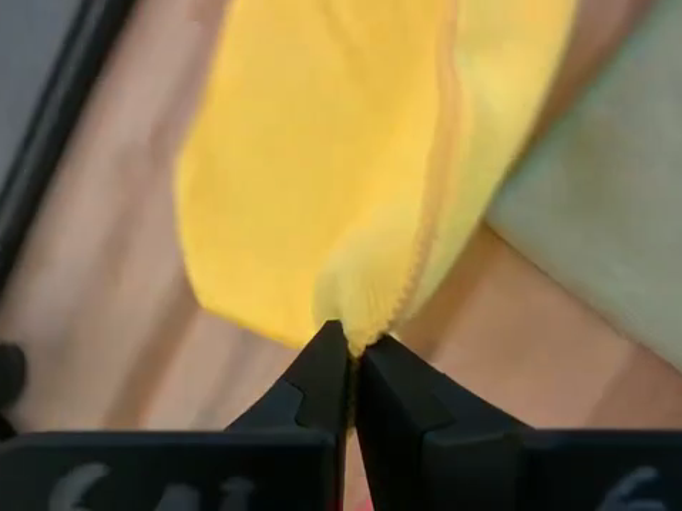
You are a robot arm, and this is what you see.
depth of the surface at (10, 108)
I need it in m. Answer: About 0.475 m from the camera.
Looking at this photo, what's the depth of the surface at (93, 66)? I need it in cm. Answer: 42.7 cm, roughly.
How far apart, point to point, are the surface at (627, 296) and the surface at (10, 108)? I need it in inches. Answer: 23.2 in or so.
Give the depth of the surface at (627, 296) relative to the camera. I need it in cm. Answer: About 26.9 cm from the camera.
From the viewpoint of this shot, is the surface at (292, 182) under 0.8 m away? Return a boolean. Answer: True
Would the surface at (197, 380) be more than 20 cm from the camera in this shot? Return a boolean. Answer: True
